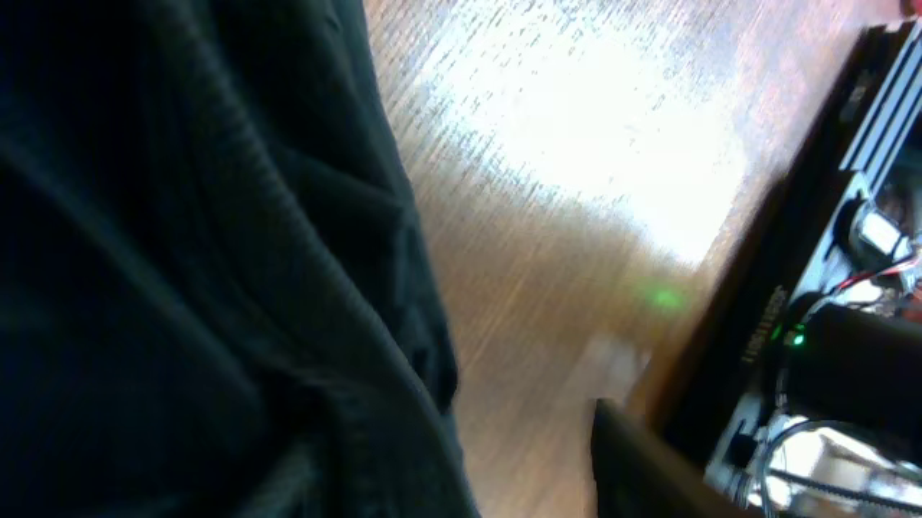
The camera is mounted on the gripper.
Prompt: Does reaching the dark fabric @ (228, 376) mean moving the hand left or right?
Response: Left.

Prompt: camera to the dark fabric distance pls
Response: 4.3 inches.

